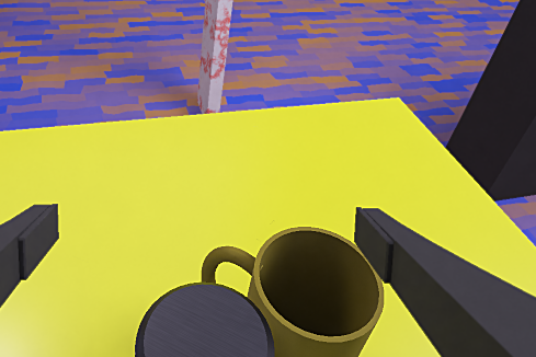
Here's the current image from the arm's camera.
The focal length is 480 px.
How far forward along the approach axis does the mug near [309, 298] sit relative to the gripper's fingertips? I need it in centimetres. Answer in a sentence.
Along the tool axis, the mug near [309, 298] sits beyond the tool tip by 16.4 centimetres.

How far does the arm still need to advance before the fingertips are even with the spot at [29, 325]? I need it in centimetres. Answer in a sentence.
Moving straight along its axis, the tool tip reaches the level of the spot at [29, 325] after 17.0 centimetres.

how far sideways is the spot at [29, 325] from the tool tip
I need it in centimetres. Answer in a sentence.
With respect to the gripper tips, the lateral displacement of the spot at [29, 325] is 13.0 centimetres to the left.

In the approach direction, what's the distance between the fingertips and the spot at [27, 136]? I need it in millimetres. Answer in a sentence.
For the fingertips to be even with the spot at [27, 136], the arm must advance 346 millimetres.

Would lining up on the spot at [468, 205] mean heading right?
Yes.

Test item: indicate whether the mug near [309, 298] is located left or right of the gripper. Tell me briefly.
The mug near [309, 298] is positioned to the gripper's right.

